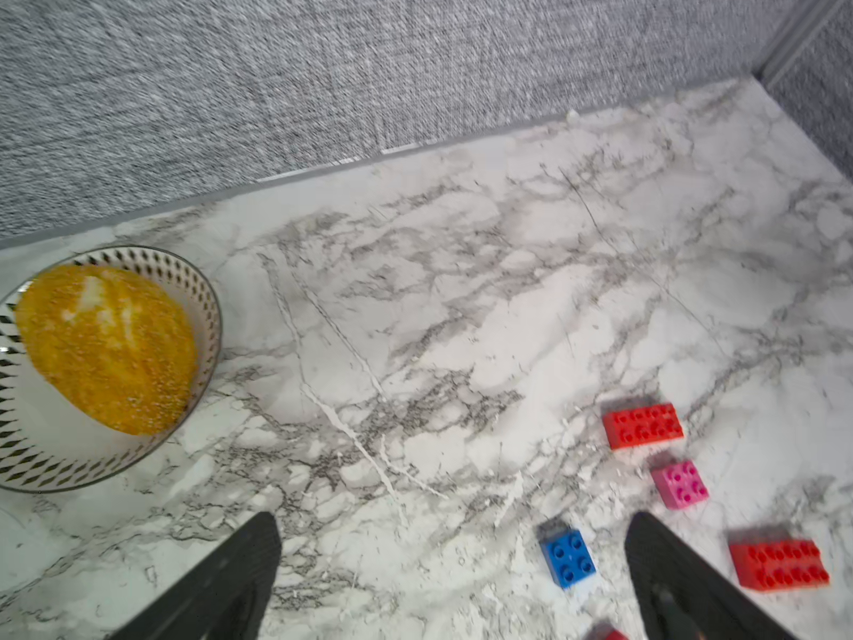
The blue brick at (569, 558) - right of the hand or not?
Yes.
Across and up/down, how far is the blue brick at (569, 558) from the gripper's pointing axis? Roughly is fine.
The gripper should go 10 centimeters right and 19 centimeters down.
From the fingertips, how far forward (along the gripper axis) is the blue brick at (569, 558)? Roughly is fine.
Roughly 11 centimeters ahead of the tips.
